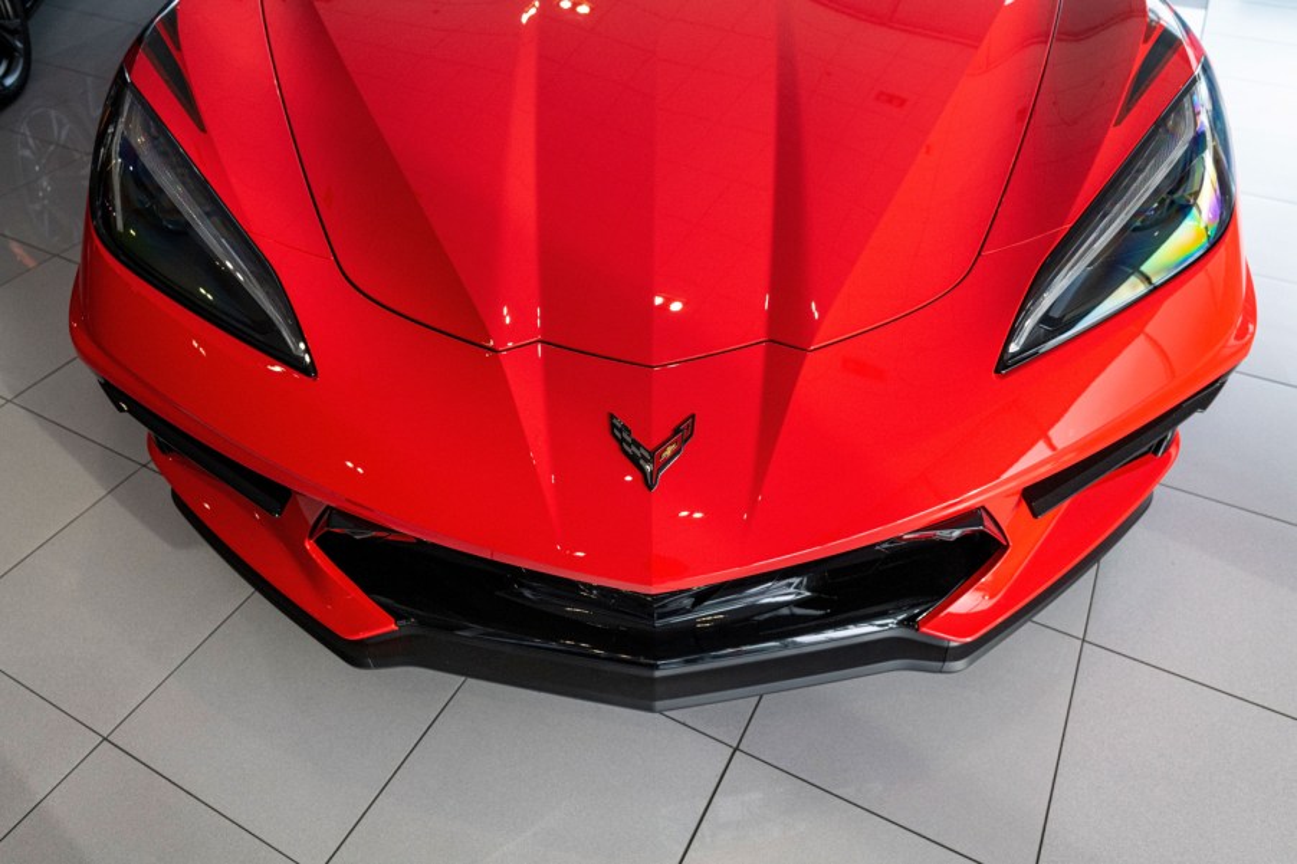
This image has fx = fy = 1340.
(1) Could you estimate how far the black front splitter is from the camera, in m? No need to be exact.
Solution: About 2.1 m.
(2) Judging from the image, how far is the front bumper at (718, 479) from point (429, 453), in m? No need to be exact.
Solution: ~0.4 m
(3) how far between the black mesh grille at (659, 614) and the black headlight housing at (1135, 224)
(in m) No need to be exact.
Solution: The distance is about 1.0 m.
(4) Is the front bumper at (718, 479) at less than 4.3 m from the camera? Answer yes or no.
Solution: Yes.
